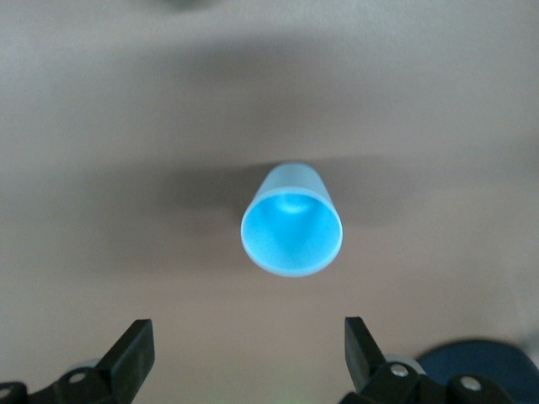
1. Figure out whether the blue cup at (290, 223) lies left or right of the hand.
right
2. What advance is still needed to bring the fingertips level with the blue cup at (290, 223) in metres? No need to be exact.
0.16m
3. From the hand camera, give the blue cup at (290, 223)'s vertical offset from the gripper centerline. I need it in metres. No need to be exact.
0.02m up
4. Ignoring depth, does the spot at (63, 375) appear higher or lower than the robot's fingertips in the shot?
lower
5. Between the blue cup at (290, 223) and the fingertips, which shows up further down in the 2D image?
the fingertips
